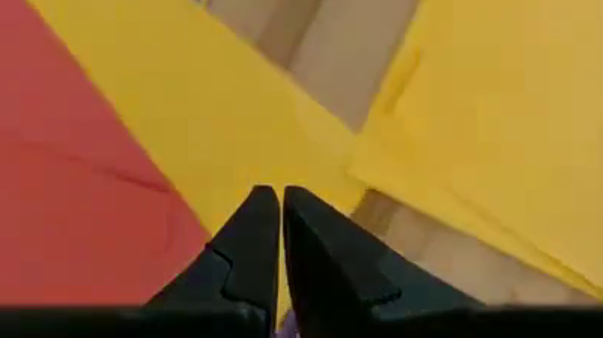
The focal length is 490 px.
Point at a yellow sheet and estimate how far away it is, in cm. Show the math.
Pixel: (230, 129)
Edges: (129, 130), (220, 24)
Apparent size = √((220 − 129)² + (130 − 24)²) = 140 px
Physical size ≈ 7.2 cm
Depth = focal length × physical size / apparent size = 490 × 7.2 / 140 = 25.2 cm
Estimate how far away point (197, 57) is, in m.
0.254
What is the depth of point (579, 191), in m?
0.316
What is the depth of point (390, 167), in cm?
28.3
